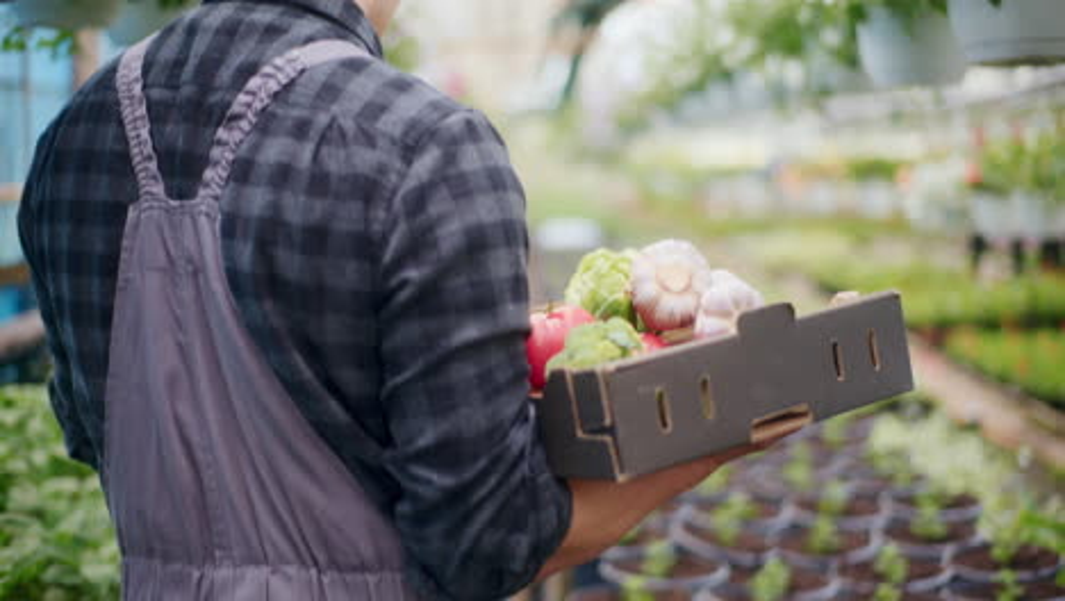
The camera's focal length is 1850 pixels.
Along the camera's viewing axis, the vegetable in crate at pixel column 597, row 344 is 184.2 cm out.
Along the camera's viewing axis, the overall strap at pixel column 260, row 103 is 176.8 cm out.
